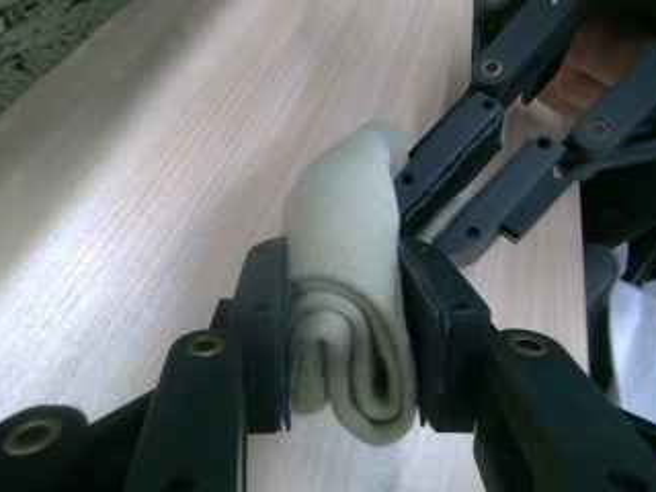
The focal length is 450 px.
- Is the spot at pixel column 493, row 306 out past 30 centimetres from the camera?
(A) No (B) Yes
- (A)
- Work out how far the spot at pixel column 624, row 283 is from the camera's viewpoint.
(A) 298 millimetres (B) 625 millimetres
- (A)
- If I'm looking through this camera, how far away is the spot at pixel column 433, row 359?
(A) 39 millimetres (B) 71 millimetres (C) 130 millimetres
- (B)
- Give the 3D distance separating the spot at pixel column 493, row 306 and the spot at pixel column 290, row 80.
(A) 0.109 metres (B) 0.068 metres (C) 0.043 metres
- (A)
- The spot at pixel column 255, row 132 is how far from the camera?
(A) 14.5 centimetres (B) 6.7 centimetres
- (A)
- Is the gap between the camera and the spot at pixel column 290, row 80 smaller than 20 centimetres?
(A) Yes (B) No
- (A)
